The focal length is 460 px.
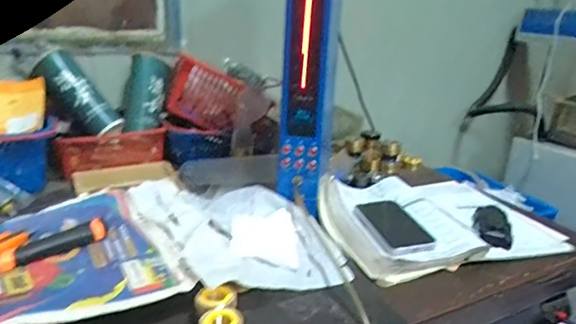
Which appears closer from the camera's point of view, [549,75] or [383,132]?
[549,75]

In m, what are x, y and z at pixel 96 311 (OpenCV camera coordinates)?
(-0.186, 0.146, 0.447)

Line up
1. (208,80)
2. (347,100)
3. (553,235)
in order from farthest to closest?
(347,100), (208,80), (553,235)

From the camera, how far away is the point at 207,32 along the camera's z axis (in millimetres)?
1256

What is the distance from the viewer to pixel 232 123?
897 mm

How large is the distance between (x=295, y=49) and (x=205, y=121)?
325 millimetres

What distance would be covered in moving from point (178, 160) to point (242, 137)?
0.150 metres

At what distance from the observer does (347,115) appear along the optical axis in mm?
1056

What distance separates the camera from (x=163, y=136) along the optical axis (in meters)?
0.875

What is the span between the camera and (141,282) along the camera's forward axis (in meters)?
0.511

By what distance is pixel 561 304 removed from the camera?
0.960 metres

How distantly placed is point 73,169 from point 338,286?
0.536 meters

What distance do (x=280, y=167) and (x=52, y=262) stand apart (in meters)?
0.328

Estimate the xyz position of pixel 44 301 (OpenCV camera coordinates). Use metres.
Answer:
(-0.243, 0.139, 0.459)

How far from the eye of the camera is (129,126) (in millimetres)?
889

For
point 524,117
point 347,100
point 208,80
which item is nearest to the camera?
point 208,80

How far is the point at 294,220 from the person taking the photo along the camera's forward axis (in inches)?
25.54

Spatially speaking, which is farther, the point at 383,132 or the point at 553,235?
the point at 383,132

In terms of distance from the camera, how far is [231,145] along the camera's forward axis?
895 mm

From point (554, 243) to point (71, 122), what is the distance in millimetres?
835

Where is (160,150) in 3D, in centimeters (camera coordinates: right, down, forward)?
(-24.4, -2.1, 88.4)

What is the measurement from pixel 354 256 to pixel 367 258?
0.017 meters
